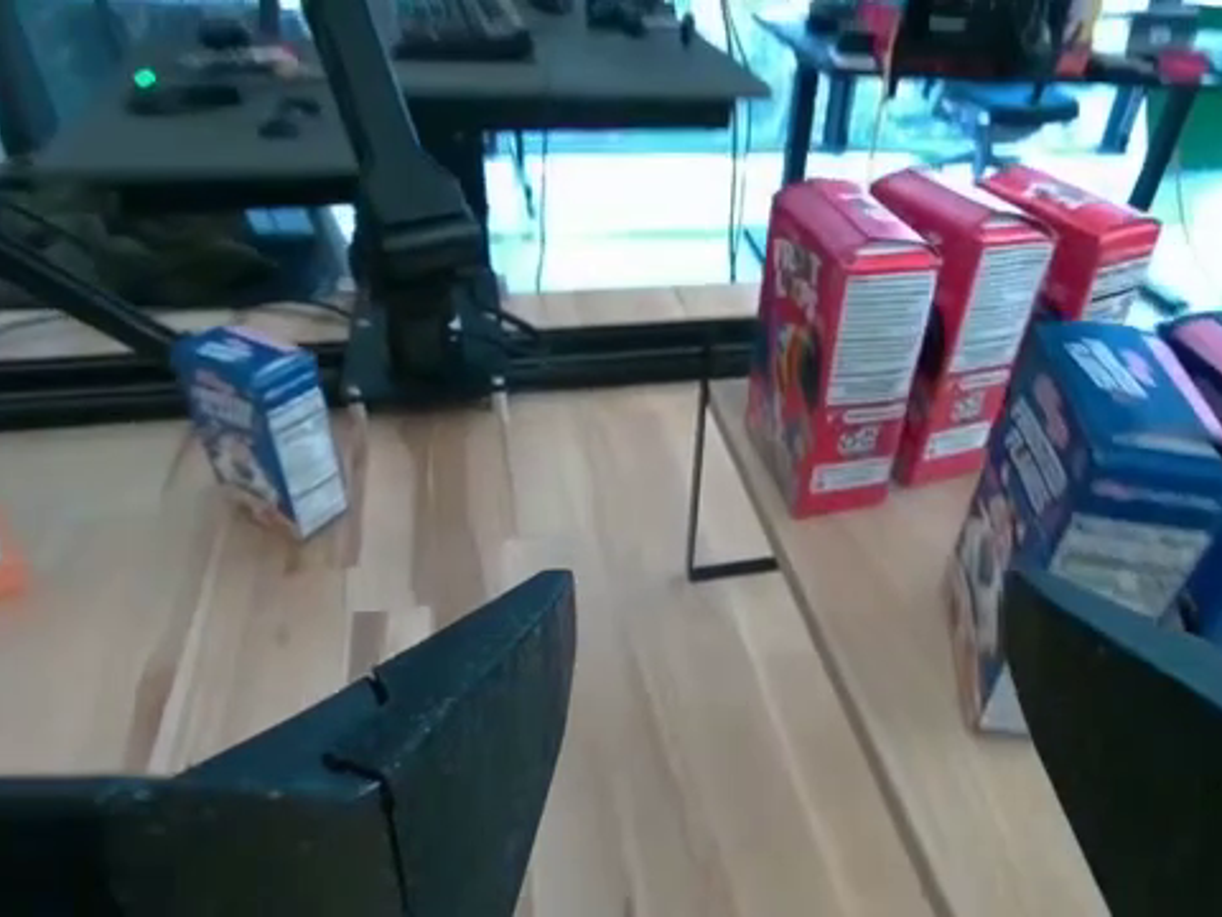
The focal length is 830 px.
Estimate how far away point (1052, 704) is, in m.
0.09
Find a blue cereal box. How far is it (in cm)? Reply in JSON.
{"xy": [250, 378], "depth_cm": 46.0}
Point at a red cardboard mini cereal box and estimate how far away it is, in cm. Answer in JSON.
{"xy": [849, 271], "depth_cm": 29.2}
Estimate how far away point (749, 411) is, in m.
0.40
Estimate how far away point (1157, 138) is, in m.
2.92
